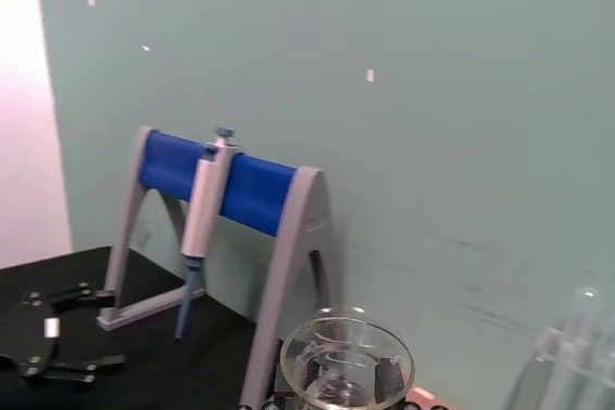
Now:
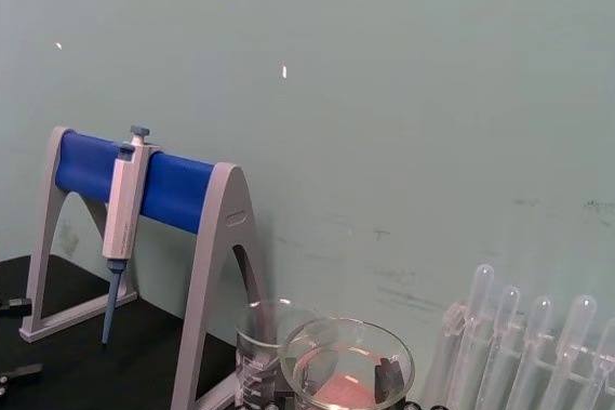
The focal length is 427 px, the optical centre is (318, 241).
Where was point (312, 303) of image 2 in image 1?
[385, 313]
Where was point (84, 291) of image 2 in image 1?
[156, 285]
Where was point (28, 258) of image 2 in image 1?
[106, 249]
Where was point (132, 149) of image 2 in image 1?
[215, 150]
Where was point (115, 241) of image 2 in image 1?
[195, 239]
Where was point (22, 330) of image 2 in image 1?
[100, 318]
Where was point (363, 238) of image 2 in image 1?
[446, 249]
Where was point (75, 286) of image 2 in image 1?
[146, 279]
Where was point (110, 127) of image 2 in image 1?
[190, 127]
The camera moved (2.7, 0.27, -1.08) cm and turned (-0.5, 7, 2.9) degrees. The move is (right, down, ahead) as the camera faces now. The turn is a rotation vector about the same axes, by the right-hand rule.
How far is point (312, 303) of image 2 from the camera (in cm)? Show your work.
Same point in image 1: (385, 313)
Lens distortion: small
Without the rotation = (385, 313) rotated by (0.5, -7, -2.9) degrees = (336, 306)
Disparity in x = 336 − 312 = 24 px
Pixels from centre = 336 − 318 = 18 px
Depth = (focal length × move right − pixels from centre × move ahead) ÷ disparity = (427 × 2.7 − 18 × (-1.08)) ÷ 24 = (1152.9 − (-19.44)) ÷ 24 = 1172.34 ÷ 24 = 48.8 cm
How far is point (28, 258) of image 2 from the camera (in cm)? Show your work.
Same point in image 1: (106, 249)
Lens distortion: small
Without the rotation = (106, 249) rotated by (0.5, -7, -2.9) degrees = (37, 259)
Disparity in x = 37 − 28 = 9 px, too small to triangulate
Depth by eye ≈ 77.5 cm
